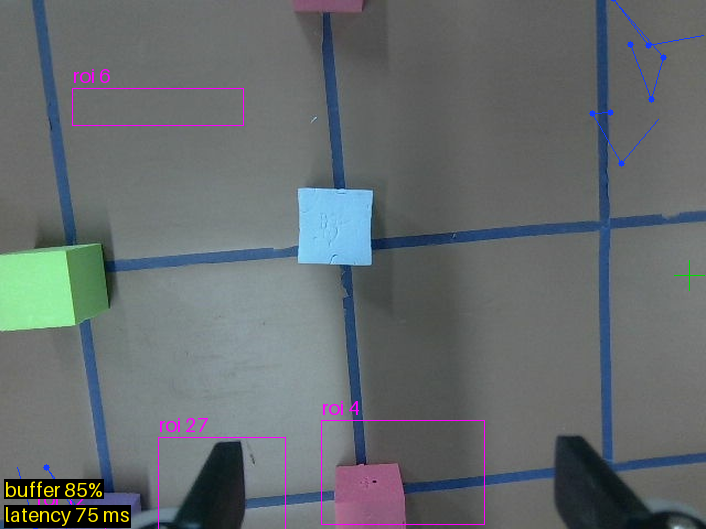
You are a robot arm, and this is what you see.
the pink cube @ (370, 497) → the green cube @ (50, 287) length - 316 millimetres
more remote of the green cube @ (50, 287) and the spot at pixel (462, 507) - the spot at pixel (462, 507)
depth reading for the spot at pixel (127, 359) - 473 millimetres
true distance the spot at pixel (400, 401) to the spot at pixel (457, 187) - 207 millimetres
